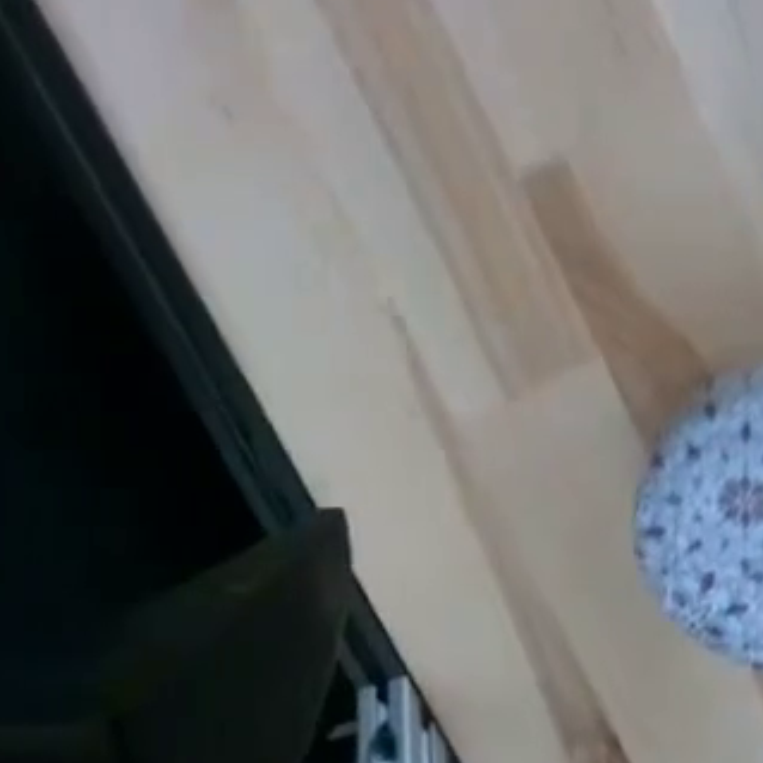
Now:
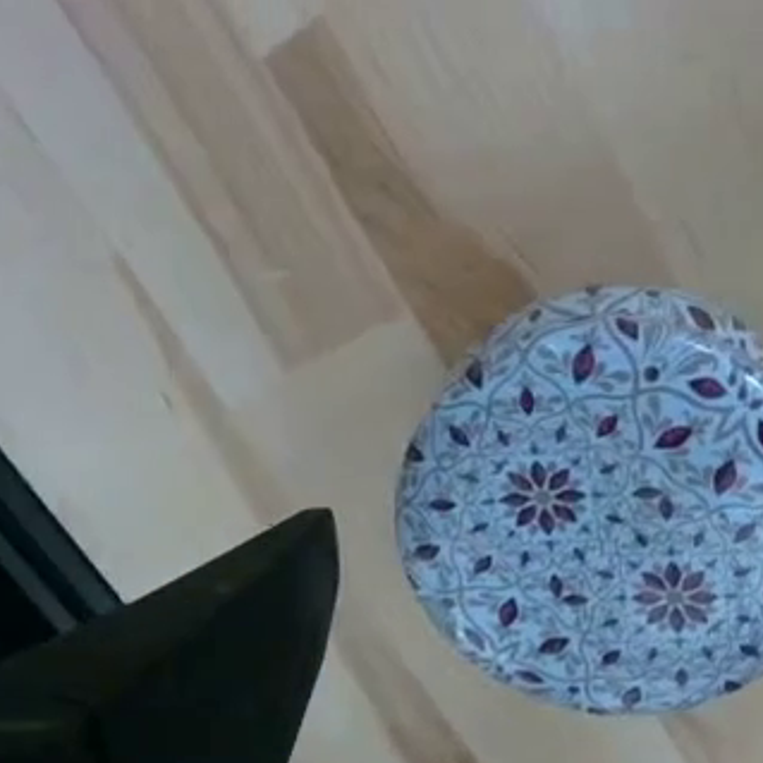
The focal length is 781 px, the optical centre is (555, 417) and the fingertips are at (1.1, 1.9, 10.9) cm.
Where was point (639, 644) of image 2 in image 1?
out of view
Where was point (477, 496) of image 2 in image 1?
[699, 496]
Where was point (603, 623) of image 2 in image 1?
out of view
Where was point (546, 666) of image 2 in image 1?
[729, 625]
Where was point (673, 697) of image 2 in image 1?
out of view
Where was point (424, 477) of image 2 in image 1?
[662, 478]
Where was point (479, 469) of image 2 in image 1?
[704, 477]
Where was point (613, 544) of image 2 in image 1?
out of view
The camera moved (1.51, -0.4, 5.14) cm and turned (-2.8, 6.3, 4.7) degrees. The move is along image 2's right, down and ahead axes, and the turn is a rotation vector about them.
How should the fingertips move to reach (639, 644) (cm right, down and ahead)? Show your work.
Same point in image 1: out of view, so can't triangulate
Depth ≈ 10.5 cm
Right of the camera = (x − centre x) × depth ÷ focal length = (639 − 555) × 10.5 ÷ 781 = 1.1 cm
Down from the camera = (y − centre y) × depth ÷ focal length = (644 − 417) × 10.5 ÷ 781 = 3.1 cm
From the fingertips = (right, down, depth) − fingertips = (1.1, 3.1, 10.5) − (1.1, 1.9, 10.9) = (0.0, 1.2, -0.4) cm
Between the fingers? yes
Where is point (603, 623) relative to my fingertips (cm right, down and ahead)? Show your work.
Same point in image 1: out of view, so can't triangulate
Depth ≈ 10.4 cm
Right of the camera = (x − centre x) × depth ÷ focal length = (603 − 555) × 10.4 ÷ 781 = 0.6 cm
Down from the camera = (y − centre y) × depth ÷ focal length = (623 − 417) × 10.4 ÷ 781 = 2.7 cm
From the fingertips = (right, down, depth) − fingertips = (0.6, 2.7, 10.4) − (1.1, 1.9, 10.9) = (-0.5, 0.8, -0.5) cm
Between the fingers? yes
